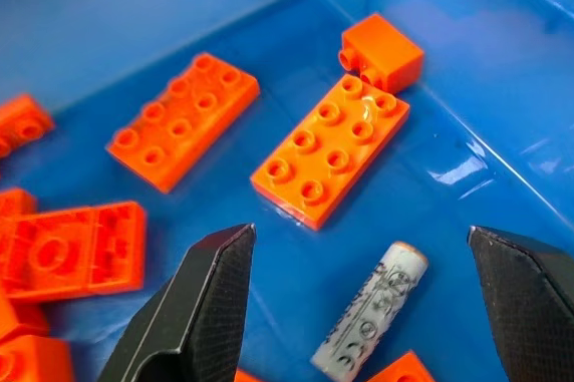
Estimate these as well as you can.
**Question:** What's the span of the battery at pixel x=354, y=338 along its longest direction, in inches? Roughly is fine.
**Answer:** 2 in.

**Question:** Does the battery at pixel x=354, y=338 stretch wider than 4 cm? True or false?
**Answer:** False.

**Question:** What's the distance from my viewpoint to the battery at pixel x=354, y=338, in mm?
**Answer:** 125 mm.

